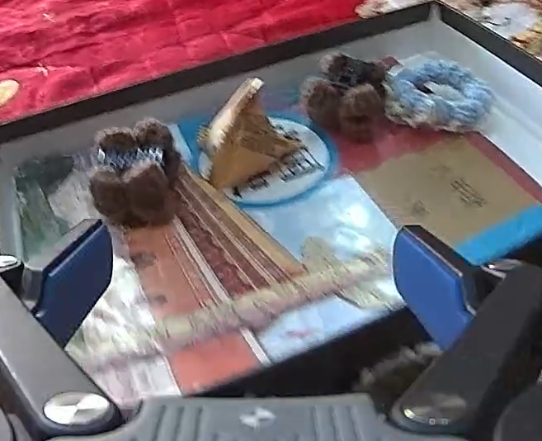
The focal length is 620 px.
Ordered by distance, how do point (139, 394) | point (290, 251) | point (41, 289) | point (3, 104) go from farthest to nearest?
point (3, 104) → point (290, 251) → point (139, 394) → point (41, 289)

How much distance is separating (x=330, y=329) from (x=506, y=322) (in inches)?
7.04

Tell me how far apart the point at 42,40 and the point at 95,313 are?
0.321m

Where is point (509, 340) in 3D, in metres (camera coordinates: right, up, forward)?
(0.033, -0.018, 0.081)

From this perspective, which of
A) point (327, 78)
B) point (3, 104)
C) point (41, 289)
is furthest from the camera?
point (3, 104)

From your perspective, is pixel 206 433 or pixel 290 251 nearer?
pixel 206 433

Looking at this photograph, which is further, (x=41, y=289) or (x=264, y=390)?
(x=264, y=390)

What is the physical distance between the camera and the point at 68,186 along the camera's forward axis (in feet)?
1.122

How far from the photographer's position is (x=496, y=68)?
14.61 inches

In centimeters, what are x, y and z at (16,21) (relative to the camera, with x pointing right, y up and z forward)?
(-24.4, 18.1, 52.8)

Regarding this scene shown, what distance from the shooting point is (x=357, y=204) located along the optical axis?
0.317 m

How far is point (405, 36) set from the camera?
0.413 m

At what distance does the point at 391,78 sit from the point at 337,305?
159 millimetres

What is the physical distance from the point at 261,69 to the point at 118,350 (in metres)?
0.208

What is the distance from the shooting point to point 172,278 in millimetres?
292

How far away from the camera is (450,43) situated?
0.405m

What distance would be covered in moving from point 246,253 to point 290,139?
0.295 ft

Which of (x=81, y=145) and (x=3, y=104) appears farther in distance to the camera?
(x=3, y=104)

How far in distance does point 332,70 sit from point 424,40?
4.02 inches

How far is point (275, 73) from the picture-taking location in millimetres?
390

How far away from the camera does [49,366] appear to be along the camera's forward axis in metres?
0.076

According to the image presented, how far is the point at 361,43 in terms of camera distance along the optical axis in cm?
40.5

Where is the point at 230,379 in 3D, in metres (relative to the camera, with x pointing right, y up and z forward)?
(-0.014, -0.056, 0.209)
